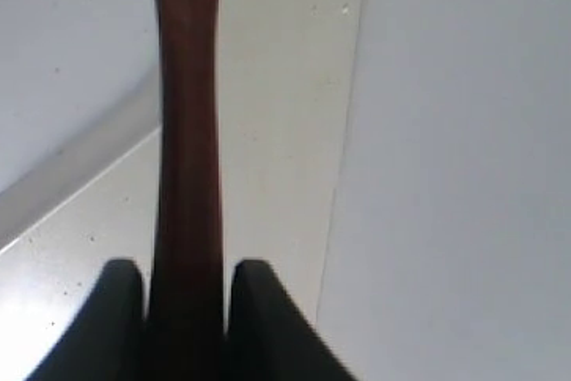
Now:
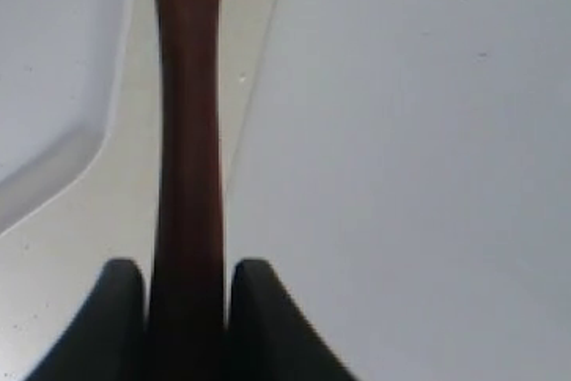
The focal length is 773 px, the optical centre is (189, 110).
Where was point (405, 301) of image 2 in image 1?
[551, 244]
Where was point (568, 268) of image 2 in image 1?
out of view
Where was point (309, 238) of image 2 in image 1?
[437, 184]
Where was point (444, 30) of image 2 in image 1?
out of view
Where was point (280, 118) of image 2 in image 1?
[392, 53]
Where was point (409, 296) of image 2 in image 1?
[556, 239]
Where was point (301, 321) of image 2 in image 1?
on the gripper
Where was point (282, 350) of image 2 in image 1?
on the gripper
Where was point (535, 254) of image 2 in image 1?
out of view
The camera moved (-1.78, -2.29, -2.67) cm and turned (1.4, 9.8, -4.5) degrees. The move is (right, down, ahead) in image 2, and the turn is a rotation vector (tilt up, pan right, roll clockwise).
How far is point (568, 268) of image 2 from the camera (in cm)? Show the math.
Match in image 1: out of view, so can't triangulate
Depth by eye ≈ 42.5 cm
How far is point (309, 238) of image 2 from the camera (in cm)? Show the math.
Match in image 1: (437, 184)
Lens distortion: small
Corrected for the turn = (437, 184) rotated by (-1.4, -9.8, 4.5) degrees = (291, 213)
Disparity in y = 213 − 238 = -25 px
Pixels from centre = 213 − 110 = 103 px
Depth = (focal length × move down − pixels from centre × move ahead) ÷ disparity = (773 × (-2.29) − 103 × (-2.67)) ÷ (-25) = (-1770.17 − (-275.01)) ÷ (-25) = -1495.16 ÷ (-25) = 59.8 cm
